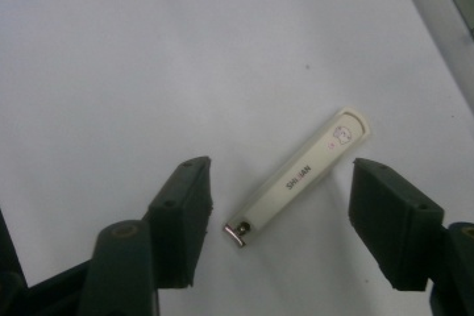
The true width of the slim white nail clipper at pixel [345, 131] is 0.5 inches.
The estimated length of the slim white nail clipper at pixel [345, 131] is 2.8 inches.
